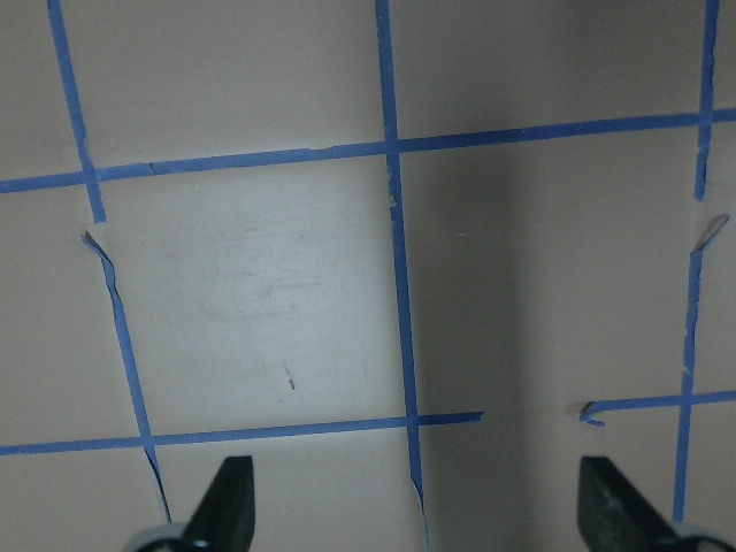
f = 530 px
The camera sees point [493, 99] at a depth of 409 mm.
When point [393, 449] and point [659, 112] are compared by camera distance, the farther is point [393, 449].
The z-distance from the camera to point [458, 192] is 428 mm.
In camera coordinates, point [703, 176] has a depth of 422 mm.
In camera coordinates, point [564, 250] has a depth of 439 mm.
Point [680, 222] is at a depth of 432 mm.
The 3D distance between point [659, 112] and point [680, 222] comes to 91 mm.
